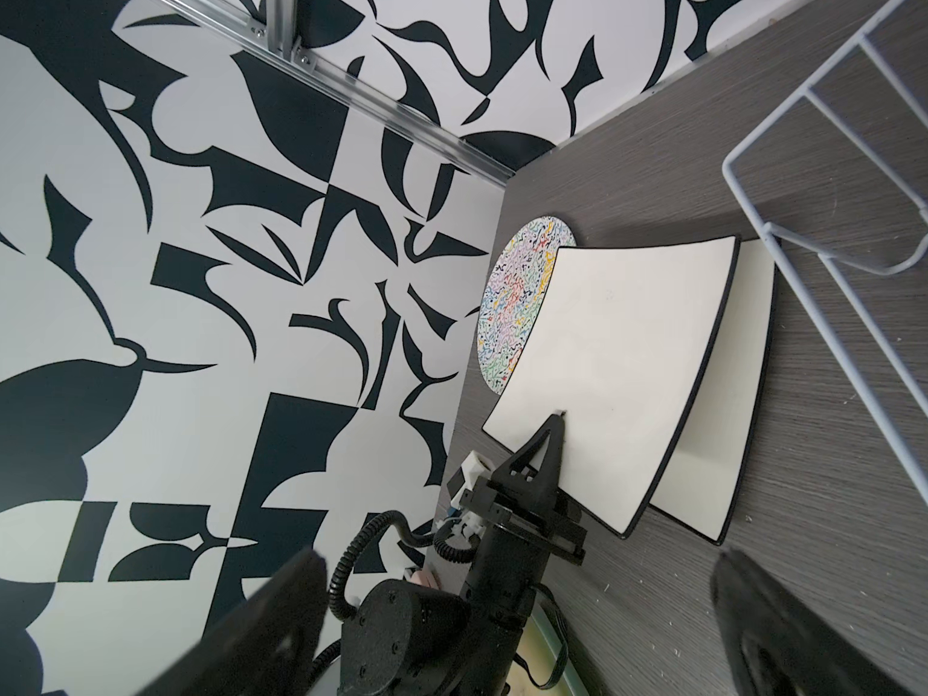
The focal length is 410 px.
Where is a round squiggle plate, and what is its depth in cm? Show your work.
Position in the image: (518, 281)
Edge pixels: (480, 365), (553, 217)
Size in pixels = √((553 - 480)² + (365 - 217)²) = 165 px
True size ≈ 24.9 cm
Distance from the camera = focal length · true size / size in pixels = 410 · 24.9 / 165 = 61.9 cm
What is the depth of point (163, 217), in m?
0.555
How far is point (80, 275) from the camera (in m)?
0.511
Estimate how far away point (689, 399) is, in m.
0.298
